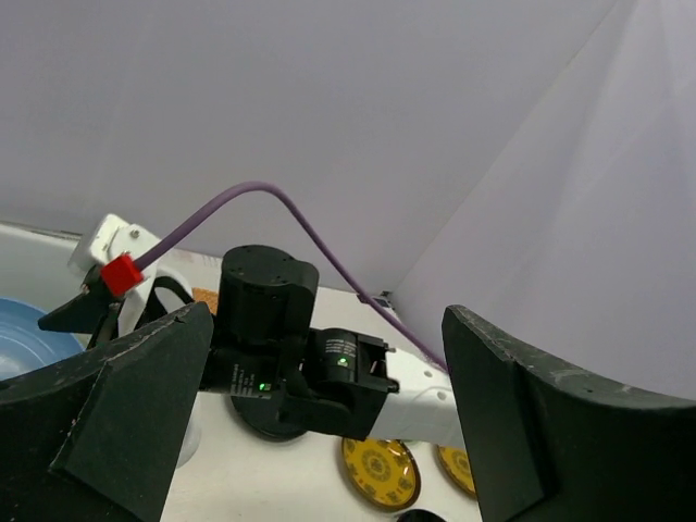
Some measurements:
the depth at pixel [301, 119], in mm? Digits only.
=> 809
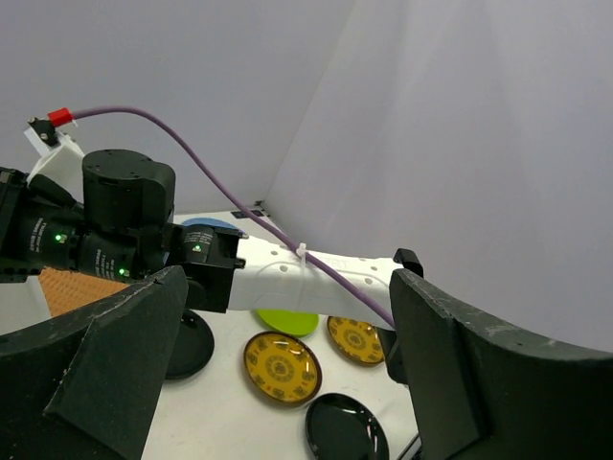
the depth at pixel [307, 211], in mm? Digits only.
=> 1091
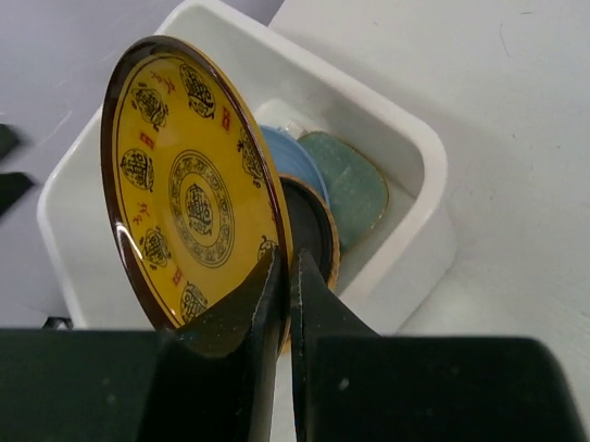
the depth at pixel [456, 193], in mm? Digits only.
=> 378
